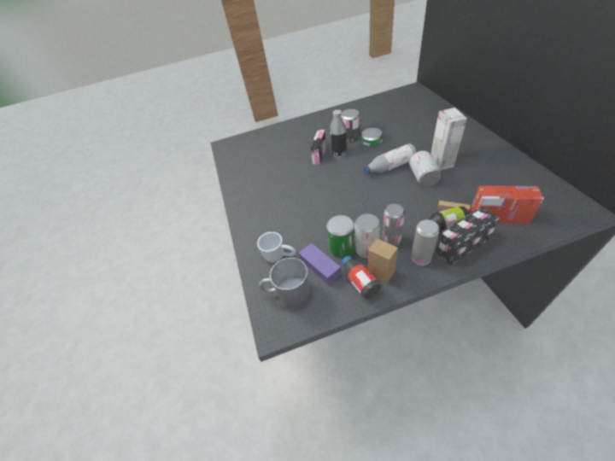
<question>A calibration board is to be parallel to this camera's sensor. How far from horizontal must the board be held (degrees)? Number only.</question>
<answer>42</answer>
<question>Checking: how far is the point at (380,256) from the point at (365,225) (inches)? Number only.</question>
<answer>3.8</answer>
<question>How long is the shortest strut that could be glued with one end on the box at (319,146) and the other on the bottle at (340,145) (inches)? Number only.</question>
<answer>1.4</answer>
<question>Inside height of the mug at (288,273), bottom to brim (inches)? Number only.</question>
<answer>3.3</answer>
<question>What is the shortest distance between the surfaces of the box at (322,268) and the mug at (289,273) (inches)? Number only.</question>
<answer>1.3</answer>
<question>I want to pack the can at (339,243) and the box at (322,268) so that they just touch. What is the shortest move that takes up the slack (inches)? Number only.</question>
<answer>1.1</answer>
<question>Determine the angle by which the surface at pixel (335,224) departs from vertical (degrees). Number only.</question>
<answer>90</answer>
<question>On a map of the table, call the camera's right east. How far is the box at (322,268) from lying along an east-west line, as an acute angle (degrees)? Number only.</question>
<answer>49</answer>
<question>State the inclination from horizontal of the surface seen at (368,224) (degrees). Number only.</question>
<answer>0</answer>
